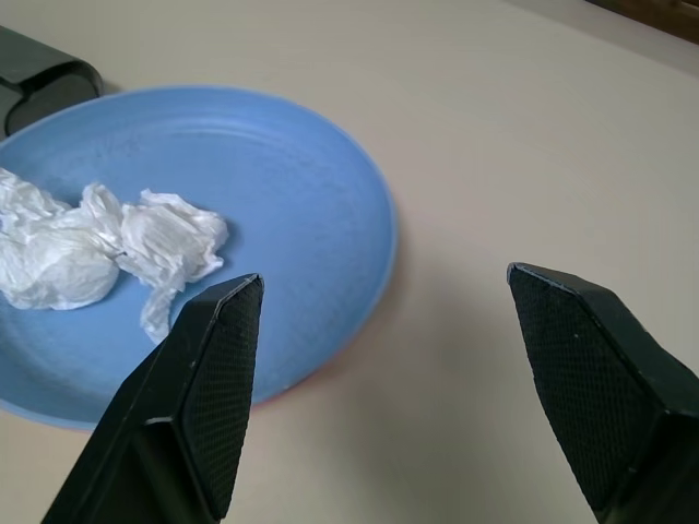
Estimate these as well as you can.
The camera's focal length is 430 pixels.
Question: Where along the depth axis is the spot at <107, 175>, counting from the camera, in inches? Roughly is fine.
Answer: 9 inches

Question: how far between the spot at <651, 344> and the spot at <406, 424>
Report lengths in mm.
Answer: 109 millimetres

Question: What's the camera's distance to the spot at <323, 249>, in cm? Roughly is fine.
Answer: 22 centimetres

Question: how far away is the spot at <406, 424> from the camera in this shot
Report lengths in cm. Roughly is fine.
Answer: 16 centimetres

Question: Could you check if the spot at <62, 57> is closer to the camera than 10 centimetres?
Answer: no

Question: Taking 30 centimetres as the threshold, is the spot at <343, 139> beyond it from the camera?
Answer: no

